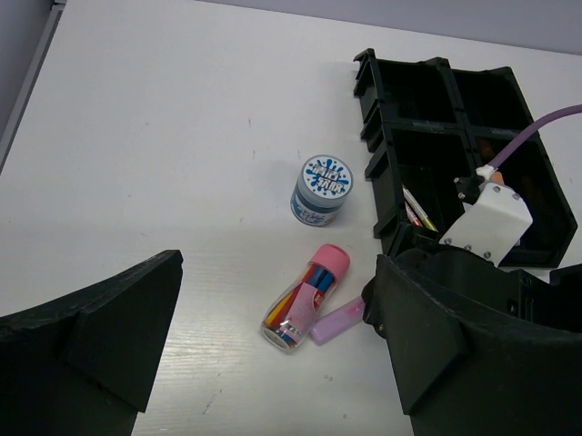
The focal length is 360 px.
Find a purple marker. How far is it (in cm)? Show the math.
Location: (336, 320)
Endpoints: (332, 311), (344, 331)
Span in the image = sqrt((344 - 332)^2 + (331 - 311)^2) = 23 px
True span ≈ 2.8 cm
Depth = focal length * true span / span in the image = 360 * 2.8 / 23 = 43.8 cm
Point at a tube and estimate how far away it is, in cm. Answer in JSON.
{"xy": [305, 300], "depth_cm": 37.7}
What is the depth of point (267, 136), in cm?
51.6
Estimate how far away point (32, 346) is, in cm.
6.5
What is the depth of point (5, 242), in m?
0.39
